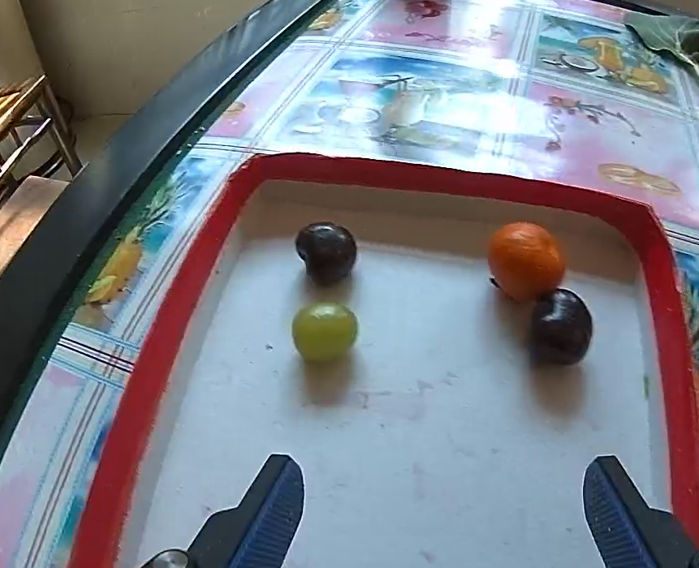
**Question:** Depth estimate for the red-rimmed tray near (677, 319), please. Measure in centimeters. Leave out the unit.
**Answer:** 17.2

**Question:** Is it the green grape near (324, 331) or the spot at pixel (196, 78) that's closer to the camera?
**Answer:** green grape near (324, 331)

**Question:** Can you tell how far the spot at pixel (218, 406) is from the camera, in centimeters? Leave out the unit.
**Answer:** 19.0

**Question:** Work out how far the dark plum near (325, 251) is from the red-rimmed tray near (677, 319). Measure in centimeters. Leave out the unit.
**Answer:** 14.8

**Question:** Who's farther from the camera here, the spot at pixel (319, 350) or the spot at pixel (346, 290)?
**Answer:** spot at pixel (346, 290)

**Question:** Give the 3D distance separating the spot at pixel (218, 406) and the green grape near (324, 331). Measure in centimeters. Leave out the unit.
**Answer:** 5.3

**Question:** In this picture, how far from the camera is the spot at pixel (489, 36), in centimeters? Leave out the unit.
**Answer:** 37.3

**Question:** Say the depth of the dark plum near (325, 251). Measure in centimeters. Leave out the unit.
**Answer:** 20.6

